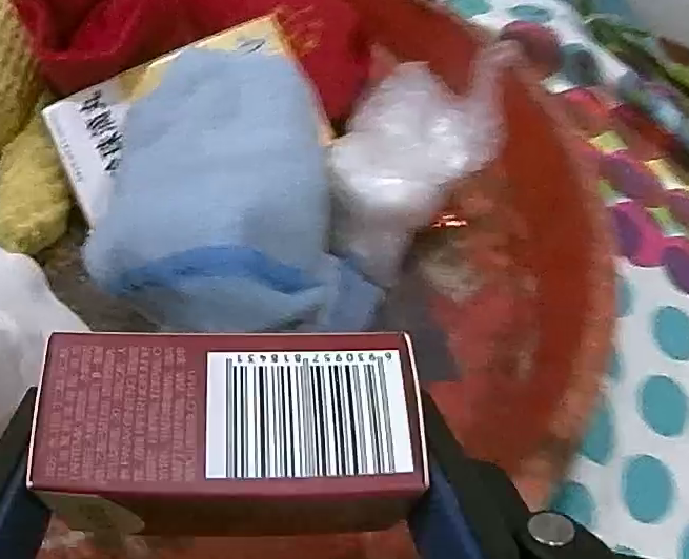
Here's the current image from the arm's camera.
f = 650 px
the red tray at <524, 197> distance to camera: 251mm
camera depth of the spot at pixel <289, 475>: 94mm
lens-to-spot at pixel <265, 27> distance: 206mm
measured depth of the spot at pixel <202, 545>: 168mm
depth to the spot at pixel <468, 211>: 252mm
